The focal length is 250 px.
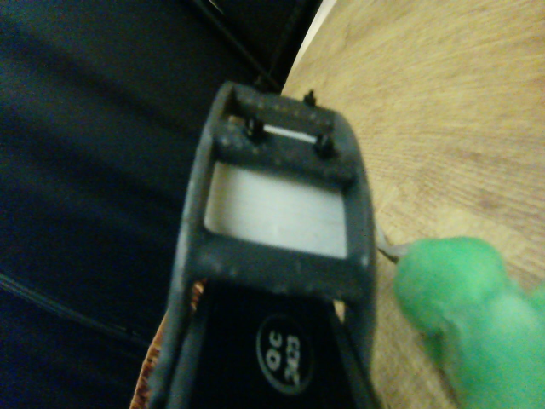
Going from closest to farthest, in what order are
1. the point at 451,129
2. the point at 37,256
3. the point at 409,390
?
the point at 409,390, the point at 451,129, the point at 37,256

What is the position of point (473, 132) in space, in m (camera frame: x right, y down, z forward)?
(0.115, -0.025, 0.122)

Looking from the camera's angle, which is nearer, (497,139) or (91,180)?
(497,139)

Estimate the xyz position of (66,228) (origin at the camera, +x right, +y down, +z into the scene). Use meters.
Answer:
(-0.461, 0.120, 0.697)

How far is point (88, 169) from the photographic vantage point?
70.2 centimetres

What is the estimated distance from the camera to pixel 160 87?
732mm

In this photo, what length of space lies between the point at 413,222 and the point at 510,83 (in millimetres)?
80

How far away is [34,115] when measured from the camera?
0.65 meters

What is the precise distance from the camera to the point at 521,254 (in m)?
0.09

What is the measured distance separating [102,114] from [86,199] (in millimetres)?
231

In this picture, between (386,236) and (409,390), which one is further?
(386,236)

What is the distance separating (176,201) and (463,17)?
737 mm

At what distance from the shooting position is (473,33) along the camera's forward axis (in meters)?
0.15

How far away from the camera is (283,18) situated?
68.0 cm

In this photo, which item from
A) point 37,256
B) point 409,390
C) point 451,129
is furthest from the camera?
point 37,256

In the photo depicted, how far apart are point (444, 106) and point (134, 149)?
724 mm

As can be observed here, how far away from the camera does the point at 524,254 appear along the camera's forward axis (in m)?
0.08

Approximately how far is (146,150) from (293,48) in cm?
50.5

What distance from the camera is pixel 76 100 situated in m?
0.68

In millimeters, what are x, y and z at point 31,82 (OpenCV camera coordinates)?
(-510, -246, 640)

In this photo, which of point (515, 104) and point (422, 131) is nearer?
point (515, 104)

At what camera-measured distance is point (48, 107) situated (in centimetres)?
65.8

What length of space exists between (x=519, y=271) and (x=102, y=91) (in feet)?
2.65
